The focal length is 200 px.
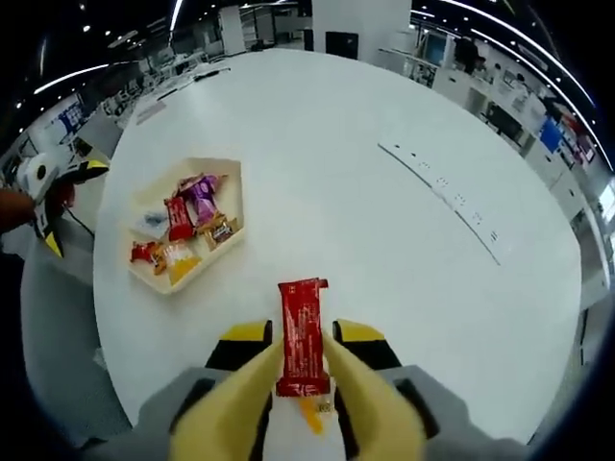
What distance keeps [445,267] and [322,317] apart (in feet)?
0.531

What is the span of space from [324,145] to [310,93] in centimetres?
26.7

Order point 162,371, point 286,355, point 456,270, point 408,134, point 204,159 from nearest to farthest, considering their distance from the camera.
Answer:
1. point 286,355
2. point 162,371
3. point 456,270
4. point 204,159
5. point 408,134

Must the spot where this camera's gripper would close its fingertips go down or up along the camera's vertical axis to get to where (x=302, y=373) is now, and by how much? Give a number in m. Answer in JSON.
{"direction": "down", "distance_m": 0.032}

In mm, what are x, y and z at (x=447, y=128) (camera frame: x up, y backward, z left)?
(275, -379, -374)

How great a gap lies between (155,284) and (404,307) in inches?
11.30

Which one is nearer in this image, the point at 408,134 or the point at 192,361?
the point at 192,361

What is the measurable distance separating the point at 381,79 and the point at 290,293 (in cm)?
82.0

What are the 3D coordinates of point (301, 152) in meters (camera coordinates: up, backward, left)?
(0.132, -0.313, 0.005)

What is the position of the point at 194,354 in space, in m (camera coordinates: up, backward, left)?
(-0.130, -0.164, 0.117)

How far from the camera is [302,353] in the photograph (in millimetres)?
110

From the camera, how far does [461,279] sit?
7.59 inches

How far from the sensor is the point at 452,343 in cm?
15.6

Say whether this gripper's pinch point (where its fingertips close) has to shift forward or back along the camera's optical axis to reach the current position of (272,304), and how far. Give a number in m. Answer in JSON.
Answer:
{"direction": "forward", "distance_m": 0.067}

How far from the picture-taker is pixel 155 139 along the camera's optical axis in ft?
1.322

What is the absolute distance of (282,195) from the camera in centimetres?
26.6

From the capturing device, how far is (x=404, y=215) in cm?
24.3

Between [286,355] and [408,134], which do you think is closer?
[286,355]

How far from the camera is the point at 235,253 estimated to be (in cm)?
22.5

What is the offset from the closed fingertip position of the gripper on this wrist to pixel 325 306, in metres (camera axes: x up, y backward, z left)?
(-0.018, -0.064, -0.010)

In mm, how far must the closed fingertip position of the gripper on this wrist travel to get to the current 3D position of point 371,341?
50

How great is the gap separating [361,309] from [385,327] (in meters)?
0.032

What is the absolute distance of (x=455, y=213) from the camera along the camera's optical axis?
0.796ft

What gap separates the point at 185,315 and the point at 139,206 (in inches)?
7.83

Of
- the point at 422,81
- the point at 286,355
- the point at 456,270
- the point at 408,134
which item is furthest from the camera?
the point at 422,81

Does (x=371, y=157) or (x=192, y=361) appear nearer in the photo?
(x=192, y=361)

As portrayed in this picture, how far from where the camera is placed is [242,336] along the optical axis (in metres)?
0.085
